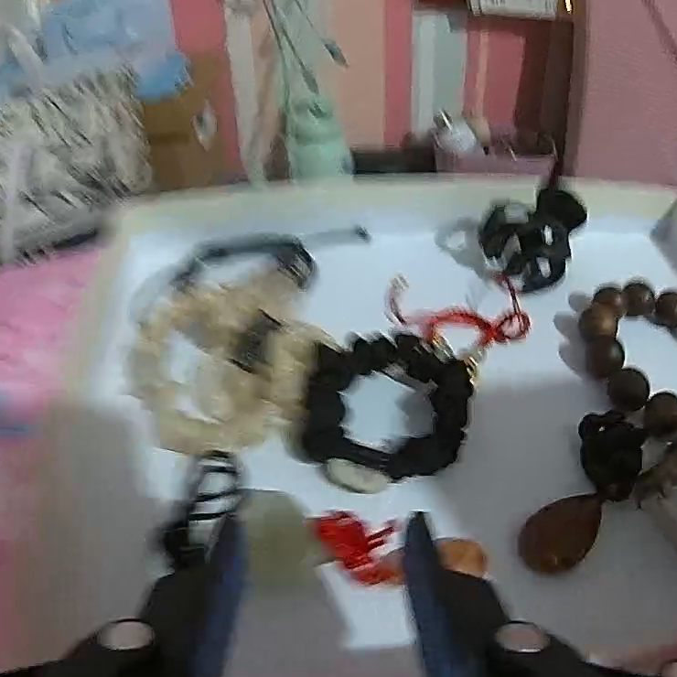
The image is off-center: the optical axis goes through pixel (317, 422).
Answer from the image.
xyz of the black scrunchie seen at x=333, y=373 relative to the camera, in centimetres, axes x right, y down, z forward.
0.5, -0.7, 21.2
